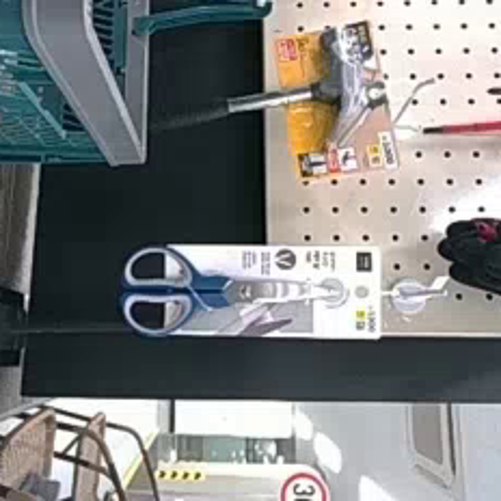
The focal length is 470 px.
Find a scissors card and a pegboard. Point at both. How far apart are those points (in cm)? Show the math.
Scissors card: at (288, 292), depth ≈ 41.9 cm
Pegboard: at (482, 163), depth ≈ 47.6 cm
Gap across the image ≈ 24.7 cm
Depth gap = 47.6 - 41.9 = 5.7 cm
Straight-line distance = √(gap across the image² + depth gap²) = √(24.7² + 5.7²) = 25.3 cm
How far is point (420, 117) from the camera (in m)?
0.487
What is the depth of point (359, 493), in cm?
170.4
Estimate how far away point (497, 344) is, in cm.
50.3
